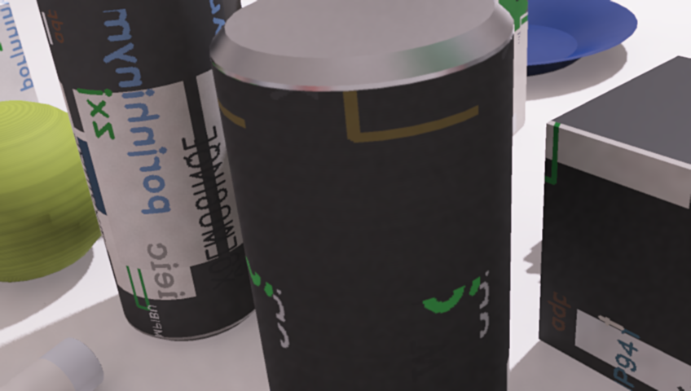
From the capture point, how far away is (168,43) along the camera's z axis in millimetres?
221

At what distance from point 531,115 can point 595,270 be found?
0.195 m

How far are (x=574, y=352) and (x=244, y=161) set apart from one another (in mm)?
133

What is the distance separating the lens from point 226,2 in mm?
334

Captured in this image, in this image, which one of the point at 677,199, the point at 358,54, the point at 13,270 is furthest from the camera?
the point at 13,270

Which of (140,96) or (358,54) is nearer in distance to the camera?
(358,54)

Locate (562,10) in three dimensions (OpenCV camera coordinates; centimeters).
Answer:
(14.2, -12.1, 52.0)

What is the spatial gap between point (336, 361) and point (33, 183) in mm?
153

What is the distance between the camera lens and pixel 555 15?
0.521 meters

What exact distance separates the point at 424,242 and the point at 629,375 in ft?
0.341

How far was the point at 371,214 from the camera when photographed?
15.8 centimetres

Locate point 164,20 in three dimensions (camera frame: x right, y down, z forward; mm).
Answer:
(-50, -48, 218)

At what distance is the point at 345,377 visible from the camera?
0.181m

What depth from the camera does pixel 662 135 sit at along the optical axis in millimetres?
205

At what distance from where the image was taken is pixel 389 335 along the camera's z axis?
0.173 m

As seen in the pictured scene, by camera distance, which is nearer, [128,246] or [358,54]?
[358,54]

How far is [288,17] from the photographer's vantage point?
173 millimetres

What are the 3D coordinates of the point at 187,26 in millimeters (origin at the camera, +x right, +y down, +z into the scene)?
(-44, -47, 223)

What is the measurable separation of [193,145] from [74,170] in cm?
7.5

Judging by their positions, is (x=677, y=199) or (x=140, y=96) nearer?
(x=677, y=199)

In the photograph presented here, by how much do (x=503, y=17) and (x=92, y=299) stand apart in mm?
201

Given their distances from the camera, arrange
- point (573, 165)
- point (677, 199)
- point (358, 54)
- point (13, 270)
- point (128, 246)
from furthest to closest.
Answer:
point (13, 270)
point (128, 246)
point (573, 165)
point (677, 199)
point (358, 54)

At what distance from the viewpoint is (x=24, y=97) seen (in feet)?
1.471
